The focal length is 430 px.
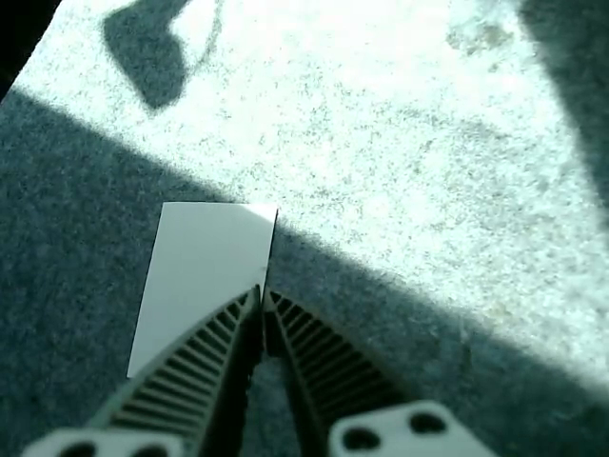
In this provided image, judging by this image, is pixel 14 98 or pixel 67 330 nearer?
pixel 67 330

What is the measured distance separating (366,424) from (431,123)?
145 mm

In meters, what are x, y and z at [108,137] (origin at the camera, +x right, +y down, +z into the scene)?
(-0.116, -0.055, 0.258)

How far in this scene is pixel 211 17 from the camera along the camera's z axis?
0.823ft

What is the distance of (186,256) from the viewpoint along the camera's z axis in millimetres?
214

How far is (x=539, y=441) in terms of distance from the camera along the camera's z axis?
5.71 inches

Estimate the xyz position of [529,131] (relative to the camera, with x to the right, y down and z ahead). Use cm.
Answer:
(9.0, -3.9, 17.2)

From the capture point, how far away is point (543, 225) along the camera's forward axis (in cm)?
16.2

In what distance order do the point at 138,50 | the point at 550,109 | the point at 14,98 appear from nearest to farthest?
the point at 550,109 < the point at 138,50 < the point at 14,98

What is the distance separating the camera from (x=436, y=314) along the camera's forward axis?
0.167 meters

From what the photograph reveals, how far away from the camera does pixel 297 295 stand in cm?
18.9

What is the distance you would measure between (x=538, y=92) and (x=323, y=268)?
11.3 cm

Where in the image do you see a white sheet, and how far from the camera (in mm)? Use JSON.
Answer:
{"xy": [205, 268], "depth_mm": 209}

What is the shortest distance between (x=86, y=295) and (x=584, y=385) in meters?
0.229

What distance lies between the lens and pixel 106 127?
0.262m

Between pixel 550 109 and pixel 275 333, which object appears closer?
pixel 275 333

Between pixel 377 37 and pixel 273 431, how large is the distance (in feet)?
0.606

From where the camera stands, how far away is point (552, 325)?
0.499 ft

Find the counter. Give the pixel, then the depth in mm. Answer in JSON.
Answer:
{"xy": [457, 171], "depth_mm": 178}
